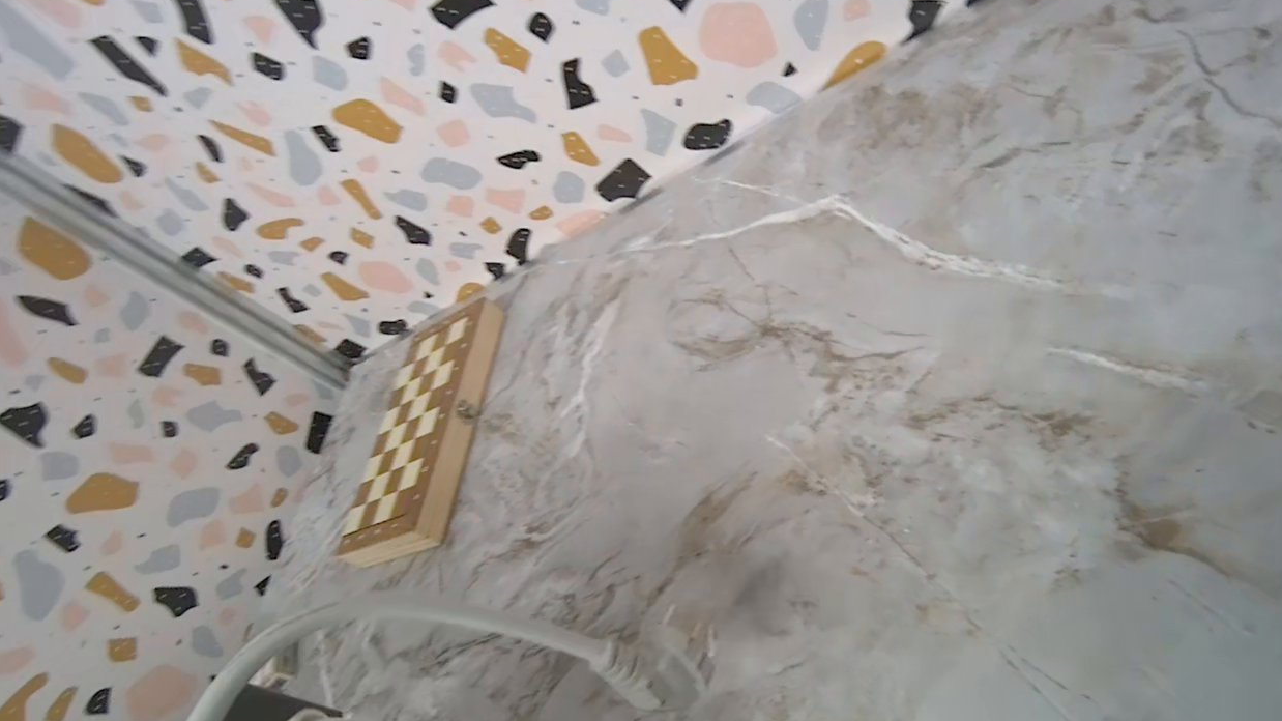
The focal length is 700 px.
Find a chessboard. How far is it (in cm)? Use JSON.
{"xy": [397, 523], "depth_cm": 58.9}
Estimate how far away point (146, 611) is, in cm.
75.1
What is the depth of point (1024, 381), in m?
0.34
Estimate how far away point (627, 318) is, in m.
0.57
